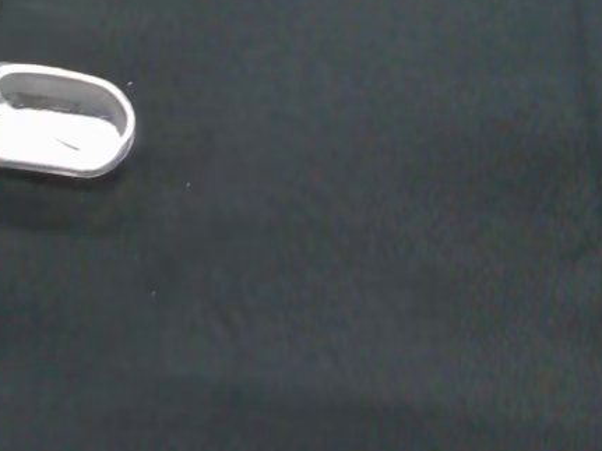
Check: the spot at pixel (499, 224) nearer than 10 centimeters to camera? no
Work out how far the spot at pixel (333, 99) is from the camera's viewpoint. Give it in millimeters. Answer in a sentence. The depth of the spot at pixel (333, 99) is 326 millimeters.
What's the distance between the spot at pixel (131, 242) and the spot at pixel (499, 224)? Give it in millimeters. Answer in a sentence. As the crow flies, the spot at pixel (131, 242) to the spot at pixel (499, 224) is 127 millimeters.
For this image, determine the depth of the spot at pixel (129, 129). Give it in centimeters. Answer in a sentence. Seen from the camera, the spot at pixel (129, 129) lies at a depth of 30.0 centimeters.
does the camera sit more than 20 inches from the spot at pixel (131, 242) no
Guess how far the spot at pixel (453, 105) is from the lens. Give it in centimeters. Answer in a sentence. Relative to the camera, the spot at pixel (453, 105) sits at a depth of 32.9 centimeters.
